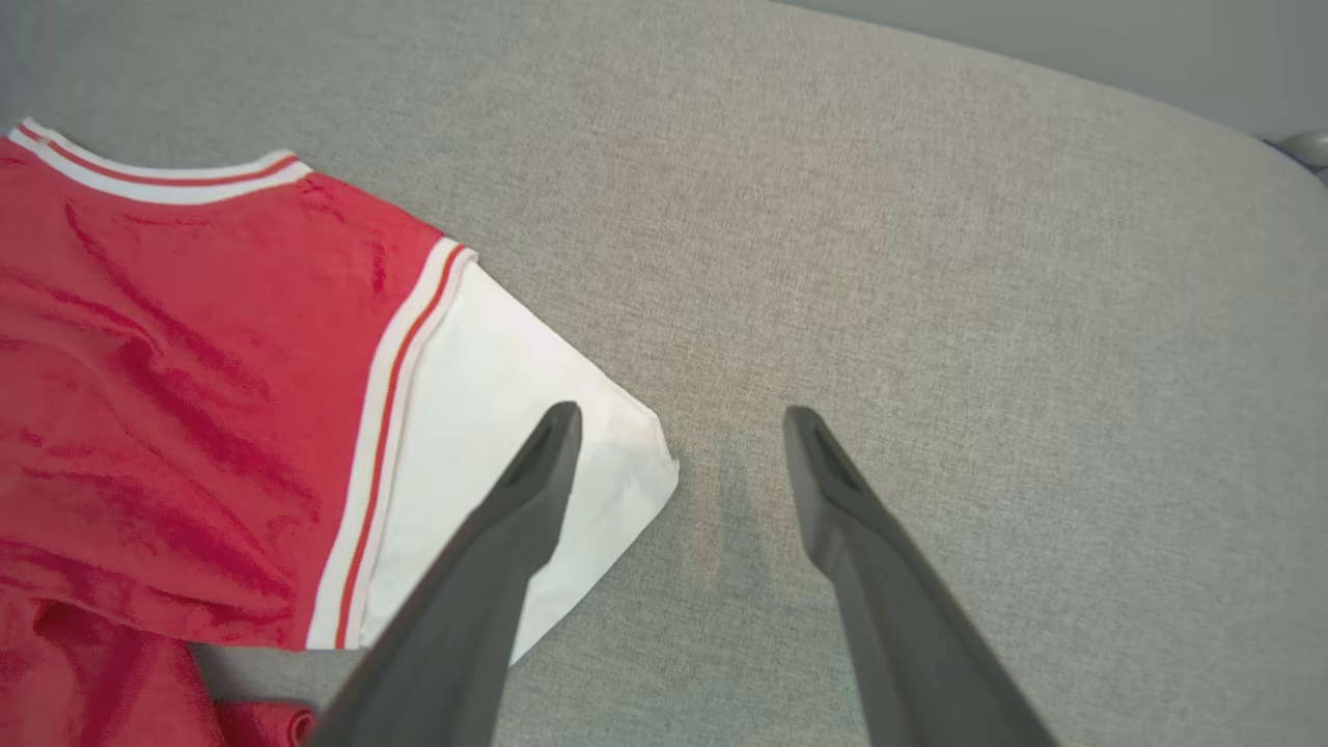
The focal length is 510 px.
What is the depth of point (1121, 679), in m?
0.190
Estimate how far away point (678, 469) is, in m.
0.198
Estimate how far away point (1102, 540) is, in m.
0.198
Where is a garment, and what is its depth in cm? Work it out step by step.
Location: (283, 380)
Edge pixels: (296, 649), (353, 186)
Span in the image = √((353 − 296)² + (649 − 186)²) = 466 px
Actual span ≈ 18.7 cm
Depth = focal length × actual span ÷ span in the image = 510 × 18.7 ÷ 466 = 20.5 cm
